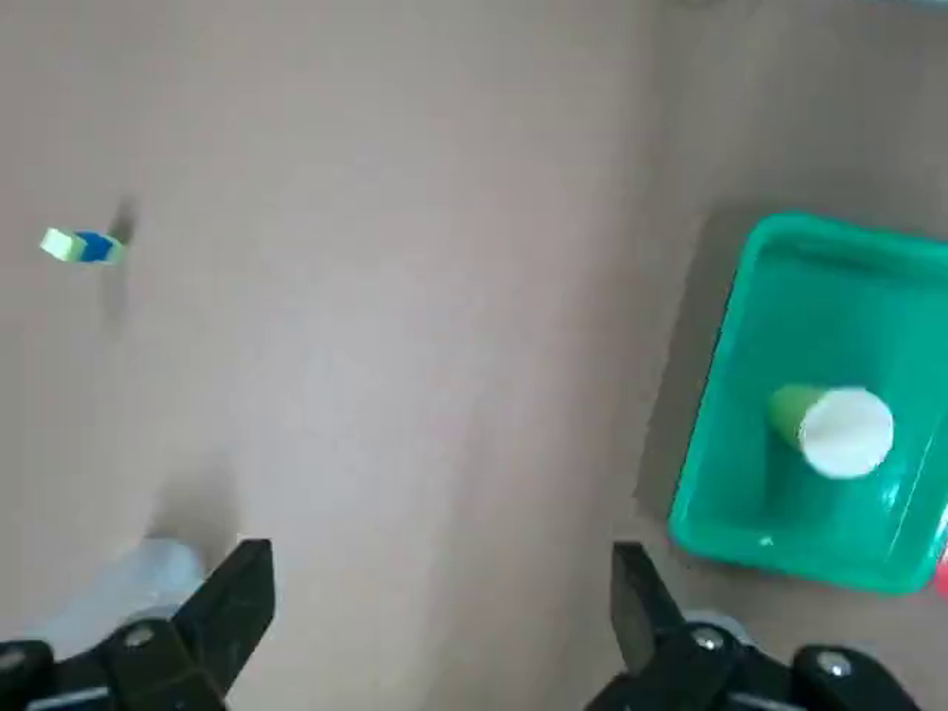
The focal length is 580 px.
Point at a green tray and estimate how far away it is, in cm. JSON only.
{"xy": [799, 545], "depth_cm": 57.7}
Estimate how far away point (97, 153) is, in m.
0.556
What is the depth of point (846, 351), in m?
0.552
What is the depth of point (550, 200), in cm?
54.4
